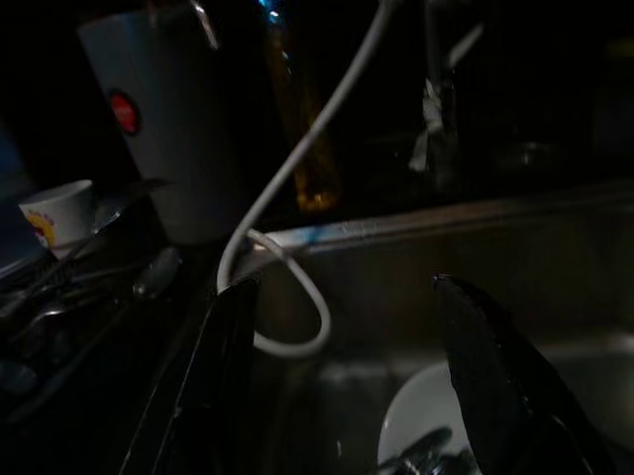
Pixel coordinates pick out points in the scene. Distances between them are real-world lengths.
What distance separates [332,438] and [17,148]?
0.544 m

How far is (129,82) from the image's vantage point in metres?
0.377

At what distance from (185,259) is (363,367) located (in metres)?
0.253

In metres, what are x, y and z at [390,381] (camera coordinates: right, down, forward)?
(0.089, 0.183, 0.481)

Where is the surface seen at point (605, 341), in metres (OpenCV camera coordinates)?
(0.325, 0.126, 0.447)

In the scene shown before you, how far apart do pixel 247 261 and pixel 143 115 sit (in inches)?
7.28

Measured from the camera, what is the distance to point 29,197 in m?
0.496

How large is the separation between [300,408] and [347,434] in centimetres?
6.1

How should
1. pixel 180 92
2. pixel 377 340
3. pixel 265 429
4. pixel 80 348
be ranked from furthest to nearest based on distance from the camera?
pixel 377 340, pixel 265 429, pixel 180 92, pixel 80 348

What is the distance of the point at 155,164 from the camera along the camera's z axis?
415 mm

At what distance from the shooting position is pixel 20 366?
0.291 m

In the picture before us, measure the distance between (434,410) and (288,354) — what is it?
173 mm

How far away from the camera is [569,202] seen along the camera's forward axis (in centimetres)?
42.1

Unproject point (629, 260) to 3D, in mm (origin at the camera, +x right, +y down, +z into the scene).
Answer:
(330, 32, 420)

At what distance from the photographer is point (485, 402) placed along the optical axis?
0.078 m

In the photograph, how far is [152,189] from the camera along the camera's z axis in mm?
436

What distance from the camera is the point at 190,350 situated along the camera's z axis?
0.075 metres

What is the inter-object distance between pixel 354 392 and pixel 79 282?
1.082 feet

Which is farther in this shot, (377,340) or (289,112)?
(377,340)

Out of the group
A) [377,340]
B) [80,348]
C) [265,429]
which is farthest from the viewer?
[377,340]

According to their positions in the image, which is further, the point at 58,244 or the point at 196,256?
the point at 58,244

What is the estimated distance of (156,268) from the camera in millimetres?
375
